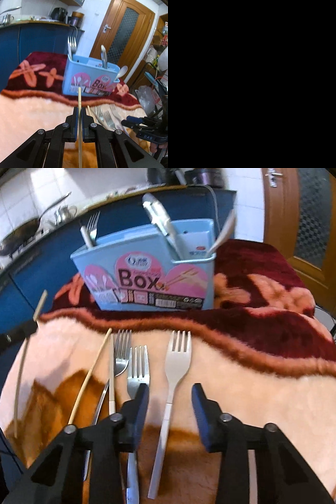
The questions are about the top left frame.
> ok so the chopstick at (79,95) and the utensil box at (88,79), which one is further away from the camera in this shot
The utensil box
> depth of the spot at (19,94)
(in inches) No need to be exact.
7 inches
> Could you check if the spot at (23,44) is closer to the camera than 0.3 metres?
Nope
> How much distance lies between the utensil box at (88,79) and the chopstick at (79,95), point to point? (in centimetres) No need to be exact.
8 centimetres
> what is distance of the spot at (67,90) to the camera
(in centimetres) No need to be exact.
23 centimetres
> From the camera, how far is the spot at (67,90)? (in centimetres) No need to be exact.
23 centimetres
